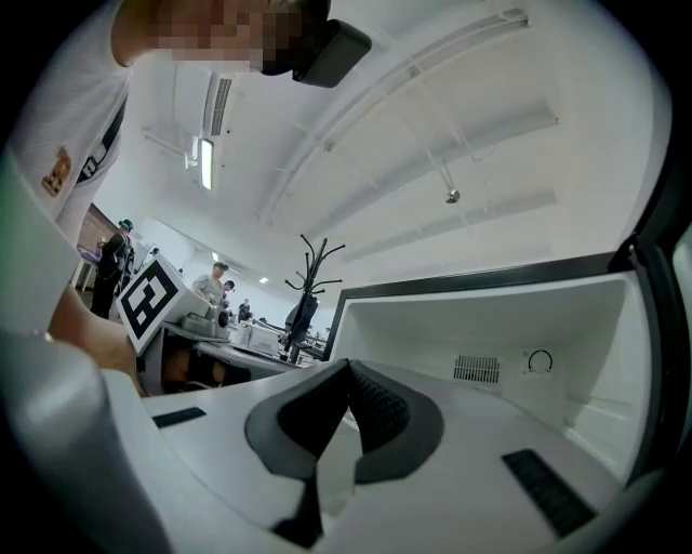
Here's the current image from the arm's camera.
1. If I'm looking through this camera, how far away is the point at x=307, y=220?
4.5 m
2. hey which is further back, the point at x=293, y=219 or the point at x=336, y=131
the point at x=293, y=219
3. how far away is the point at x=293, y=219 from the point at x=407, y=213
3.1 m
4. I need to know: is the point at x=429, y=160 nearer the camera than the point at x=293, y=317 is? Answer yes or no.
no
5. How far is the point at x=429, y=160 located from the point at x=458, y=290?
3.3 m
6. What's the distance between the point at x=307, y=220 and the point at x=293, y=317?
3.7 m
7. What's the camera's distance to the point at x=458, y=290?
0.2 m
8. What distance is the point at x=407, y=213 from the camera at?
3.5 m
